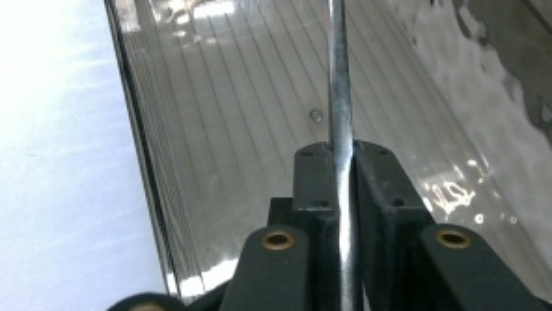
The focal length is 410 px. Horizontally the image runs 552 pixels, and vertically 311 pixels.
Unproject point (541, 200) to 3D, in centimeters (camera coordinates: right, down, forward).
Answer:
(13.1, 2.2, 18.9)

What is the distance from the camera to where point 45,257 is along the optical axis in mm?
175

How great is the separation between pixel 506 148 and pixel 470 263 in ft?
0.495

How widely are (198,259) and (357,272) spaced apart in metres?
0.102

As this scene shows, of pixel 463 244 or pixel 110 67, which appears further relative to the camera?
pixel 110 67

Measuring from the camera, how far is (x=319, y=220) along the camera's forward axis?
0.257 ft

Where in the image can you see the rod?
[338,64]

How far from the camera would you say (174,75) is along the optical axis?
21.9cm

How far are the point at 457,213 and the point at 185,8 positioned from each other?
0.188 meters

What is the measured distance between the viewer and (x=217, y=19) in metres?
0.238

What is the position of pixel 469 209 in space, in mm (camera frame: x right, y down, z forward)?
(92, 26, 186)

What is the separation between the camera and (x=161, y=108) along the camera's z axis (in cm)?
20.8

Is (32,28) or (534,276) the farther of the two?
(32,28)

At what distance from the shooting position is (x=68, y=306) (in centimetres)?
16.6

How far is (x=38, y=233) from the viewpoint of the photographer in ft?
0.588

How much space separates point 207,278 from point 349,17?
0.168 m

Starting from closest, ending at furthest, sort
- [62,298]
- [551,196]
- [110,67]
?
[62,298] < [551,196] < [110,67]

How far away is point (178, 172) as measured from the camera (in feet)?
0.631
